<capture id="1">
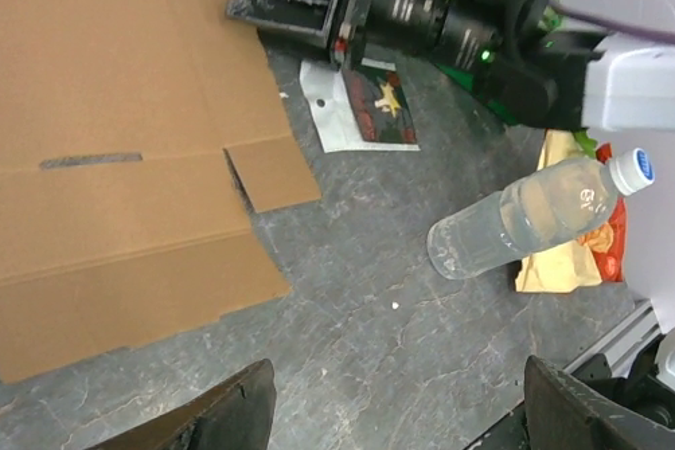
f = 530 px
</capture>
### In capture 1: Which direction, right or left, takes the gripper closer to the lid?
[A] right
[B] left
[A] right

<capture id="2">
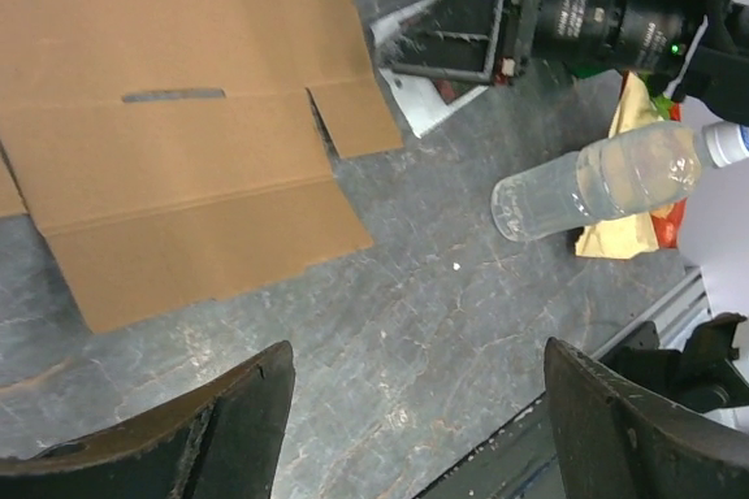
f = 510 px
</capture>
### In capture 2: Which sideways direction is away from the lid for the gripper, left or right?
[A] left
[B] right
[A] left

